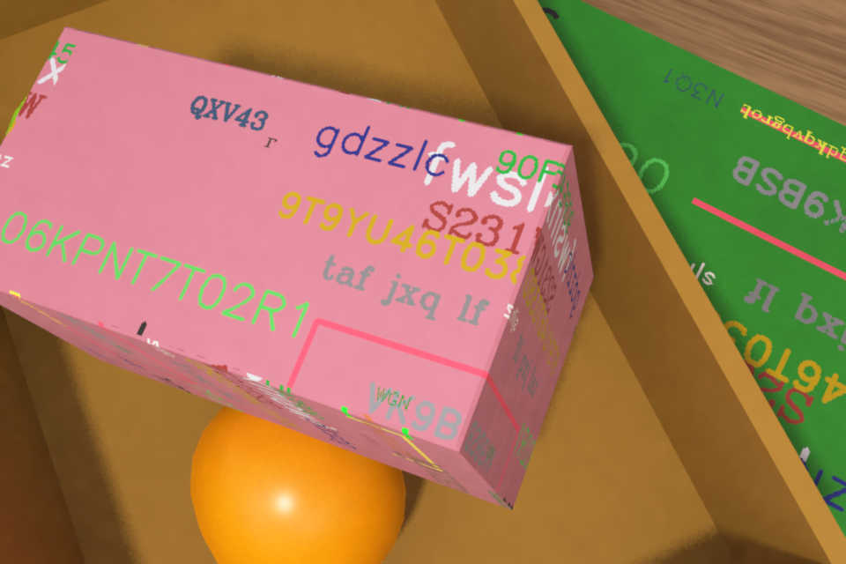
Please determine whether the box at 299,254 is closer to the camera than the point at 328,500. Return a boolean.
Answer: True
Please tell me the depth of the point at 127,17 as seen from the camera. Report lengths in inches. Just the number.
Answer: 15.1
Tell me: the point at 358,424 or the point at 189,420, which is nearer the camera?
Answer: point at 358,424
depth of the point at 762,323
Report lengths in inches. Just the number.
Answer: 13.5
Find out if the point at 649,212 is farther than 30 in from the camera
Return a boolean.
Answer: False
